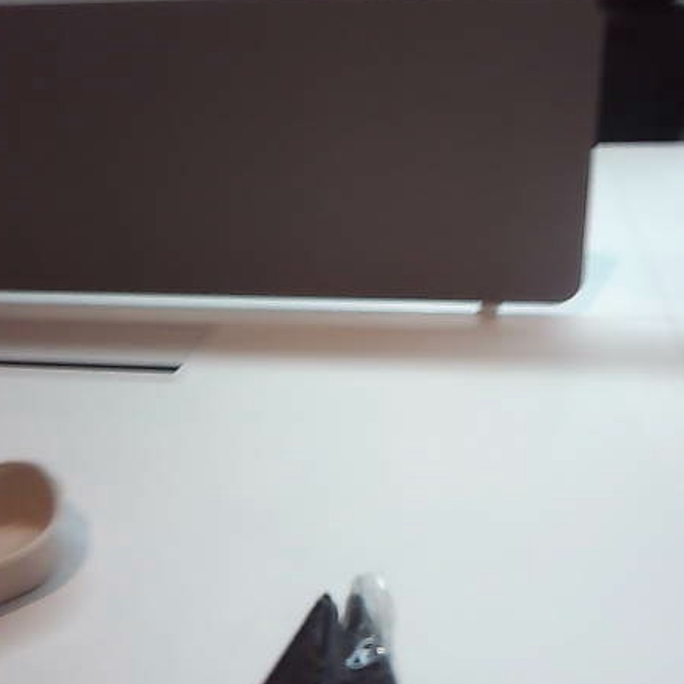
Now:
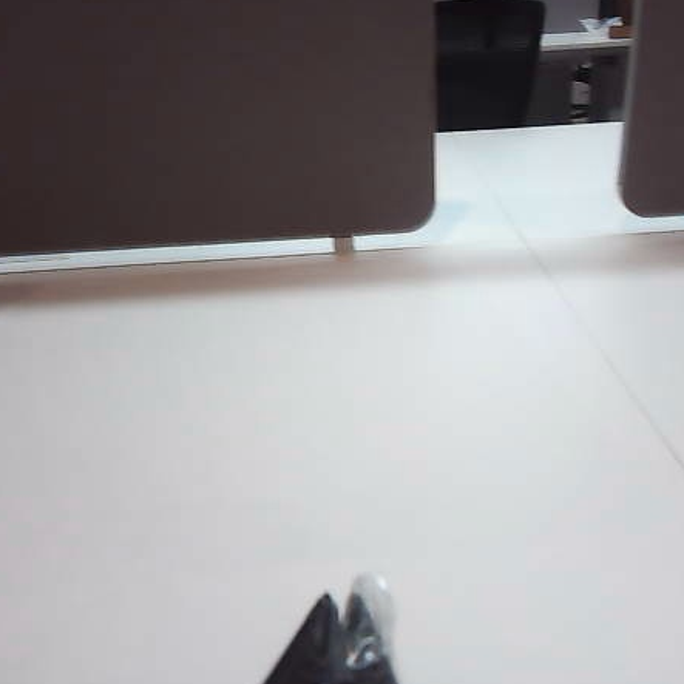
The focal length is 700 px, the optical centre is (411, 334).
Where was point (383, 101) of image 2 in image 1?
[544, 185]
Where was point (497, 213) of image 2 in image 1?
[647, 274]
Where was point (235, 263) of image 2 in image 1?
[388, 319]
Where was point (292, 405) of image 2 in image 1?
[437, 516]
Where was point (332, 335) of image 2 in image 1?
[475, 429]
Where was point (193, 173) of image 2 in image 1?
[358, 240]
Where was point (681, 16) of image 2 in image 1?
out of view
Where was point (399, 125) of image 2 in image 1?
[556, 208]
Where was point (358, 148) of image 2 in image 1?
[514, 226]
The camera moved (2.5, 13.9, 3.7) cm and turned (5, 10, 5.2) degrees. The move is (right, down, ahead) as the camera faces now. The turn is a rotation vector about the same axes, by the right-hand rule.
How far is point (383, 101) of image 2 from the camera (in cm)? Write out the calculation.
Same point in image 1: (544, 185)
Lens distortion: small
Without the rotation = (544, 185) rotated by (-5, -10, -5.2) degrees = (408, 244)
Shift in y = 244 - 101 = 143 px
Pixels from centre = 244 - 334 = -90 px
Depth = (focal length · move down - pixels from centre · move ahead) / shift = (700 · 13.9 - (-90) · 3.7) / 143 = (9730 - (-333)) / 143 = 10063 / 143 = 70.4 cm
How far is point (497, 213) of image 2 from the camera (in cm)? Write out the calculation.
Same point in image 1: (647, 274)
Lens distortion: small
Without the rotation = (647, 274) rotated by (-5, -10, -5.2) degrees = (513, 322)
Shift in y = 322 - 213 = 109 px
Pixels from centre = 322 - 334 = -12 px
Depth = (focal length · move down - pixels from centre · move ahead) / shift = (700 · 13.9 - (-12) · 3.7) / 109 = (9730 - (-44.4)) / 109 = 9774.4 / 109 = 89.7 cm
